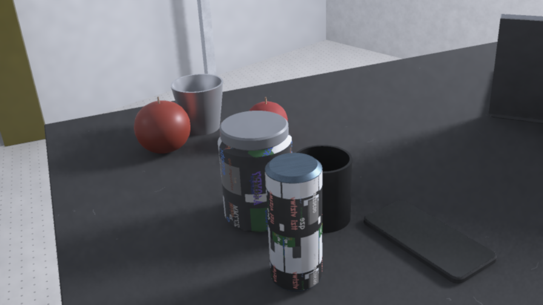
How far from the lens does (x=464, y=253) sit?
1.925 feet

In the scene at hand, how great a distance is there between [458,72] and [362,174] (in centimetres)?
45.5

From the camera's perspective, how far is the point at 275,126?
61.6 centimetres

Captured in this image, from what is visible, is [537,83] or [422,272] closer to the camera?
[422,272]

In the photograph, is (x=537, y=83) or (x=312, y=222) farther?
(x=537, y=83)

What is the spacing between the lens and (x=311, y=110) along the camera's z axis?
956mm

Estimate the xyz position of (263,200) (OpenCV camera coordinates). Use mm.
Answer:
(-9, 53, 622)

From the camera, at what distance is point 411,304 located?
53.5 cm

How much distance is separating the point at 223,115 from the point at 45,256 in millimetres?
1443

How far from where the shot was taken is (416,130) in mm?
870

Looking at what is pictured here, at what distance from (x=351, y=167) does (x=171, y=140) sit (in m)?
0.29

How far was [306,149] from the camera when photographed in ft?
2.16

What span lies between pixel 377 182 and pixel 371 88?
1.115 ft

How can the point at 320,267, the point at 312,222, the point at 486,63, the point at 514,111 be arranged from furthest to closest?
the point at 486,63 → the point at 514,111 → the point at 320,267 → the point at 312,222

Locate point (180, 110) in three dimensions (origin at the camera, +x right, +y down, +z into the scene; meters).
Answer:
(-0.134, -0.062, 0.814)

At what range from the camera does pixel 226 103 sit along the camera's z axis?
1.00 m

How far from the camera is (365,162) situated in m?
0.79
